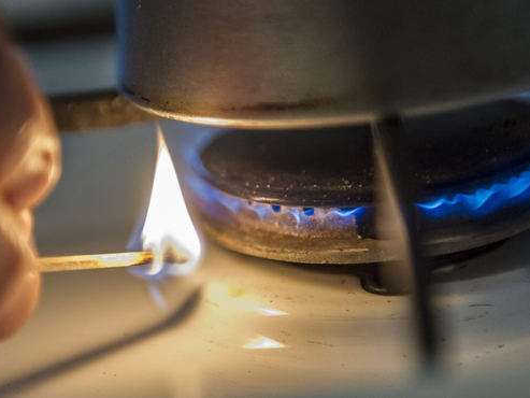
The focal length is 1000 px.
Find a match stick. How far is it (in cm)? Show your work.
Position in the image: (95, 261)
Endpoints: (39, 265), (154, 257)
Apparent size = √((154 - 39)² + (265 - 257)²) = 115 px
Real size ≈ 2.1 cm
Depth = focal length × real size / apparent size = 1000 × 2.1 / 115 = 18.3 cm
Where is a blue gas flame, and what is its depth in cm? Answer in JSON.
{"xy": [452, 201], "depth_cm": 18.4}
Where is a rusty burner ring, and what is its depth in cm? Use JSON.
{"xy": [340, 184], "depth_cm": 19.2}
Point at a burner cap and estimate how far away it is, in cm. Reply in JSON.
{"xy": [348, 155], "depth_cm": 20.2}
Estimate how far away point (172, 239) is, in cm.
20.0
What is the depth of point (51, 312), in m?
0.199
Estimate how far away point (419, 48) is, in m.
0.162
